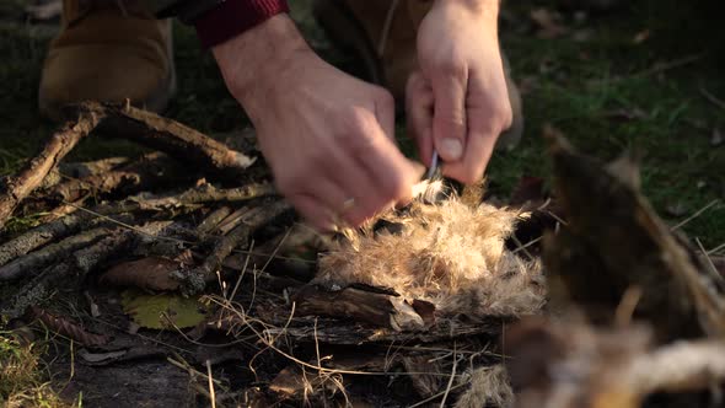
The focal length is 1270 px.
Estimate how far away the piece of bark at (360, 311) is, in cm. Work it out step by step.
Endpoints: (295, 294), (423, 318)
Physical size ≈ 8.2 cm
Apparent size = √((423 − 295)² + (318 − 294)²) = 130 px
Depth = focal length × physical size / apparent size = 1270 × 8.2 / 130 = 80.1 cm
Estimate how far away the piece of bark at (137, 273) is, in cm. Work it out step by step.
Endpoints: (103, 273), (181, 284)
Physical size ≈ 5.3 cm
Apparent size = √((181 − 103)² + (284 − 273)²) = 79 px
Depth = focal length × physical size / apparent size = 1270 × 5.3 / 79 = 85.2 cm
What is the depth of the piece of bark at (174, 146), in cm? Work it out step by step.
Endpoints: (90, 103), (250, 165)
Physical size ≈ 12.7 cm
Apparent size = √((250 − 90)² + (165 − 103)²) = 172 px
Depth = focal length × physical size / apparent size = 1270 × 12.7 / 172 = 93.8 cm
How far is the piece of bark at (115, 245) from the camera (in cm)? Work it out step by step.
Endpoints: (75, 267), (170, 221)
Physical size ≈ 7.1 cm
Apparent size = √((170 − 75)² + (267 − 221)²) = 106 px
Depth = focal length × physical size / apparent size = 1270 × 7.1 / 106 = 85.1 cm
